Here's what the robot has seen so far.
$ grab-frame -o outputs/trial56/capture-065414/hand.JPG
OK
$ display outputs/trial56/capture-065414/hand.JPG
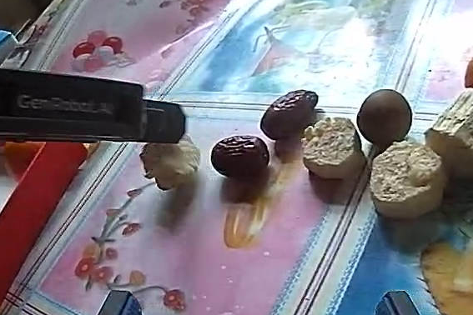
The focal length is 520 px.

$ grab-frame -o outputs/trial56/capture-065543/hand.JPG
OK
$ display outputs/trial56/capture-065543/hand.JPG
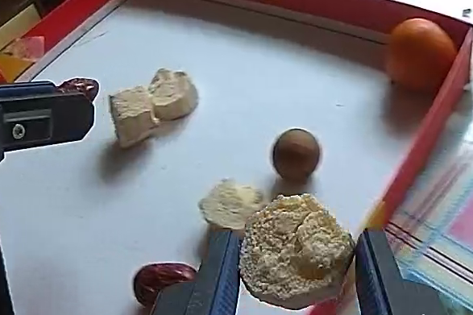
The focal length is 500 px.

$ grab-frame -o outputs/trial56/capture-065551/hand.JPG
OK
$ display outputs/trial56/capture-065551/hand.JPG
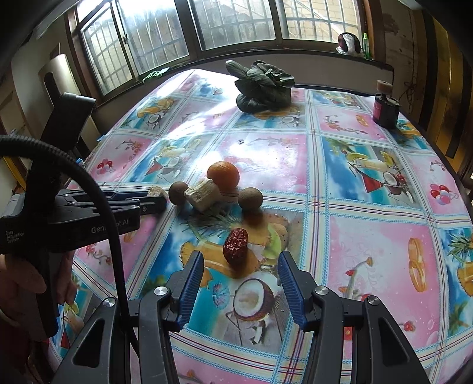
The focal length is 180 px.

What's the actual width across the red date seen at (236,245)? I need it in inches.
0.8
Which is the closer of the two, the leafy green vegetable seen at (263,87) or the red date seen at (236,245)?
red date
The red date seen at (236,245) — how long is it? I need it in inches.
1.2
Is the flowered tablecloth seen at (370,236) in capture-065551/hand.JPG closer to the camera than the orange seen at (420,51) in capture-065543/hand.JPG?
Yes
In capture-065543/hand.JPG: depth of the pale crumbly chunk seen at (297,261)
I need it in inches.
4.6
